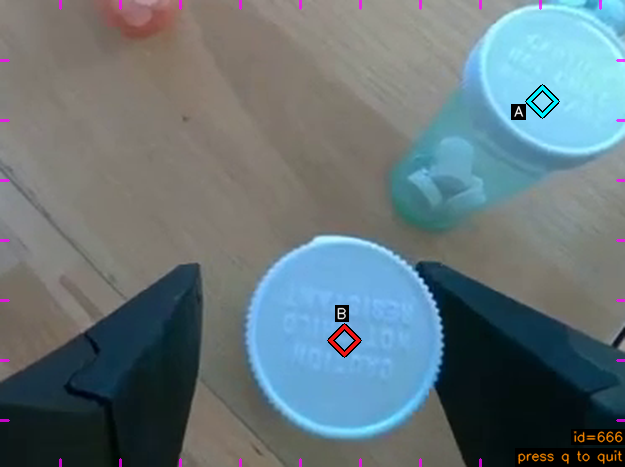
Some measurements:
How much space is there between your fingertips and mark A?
about 2.1 inches

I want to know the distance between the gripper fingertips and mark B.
about 1.4 inches

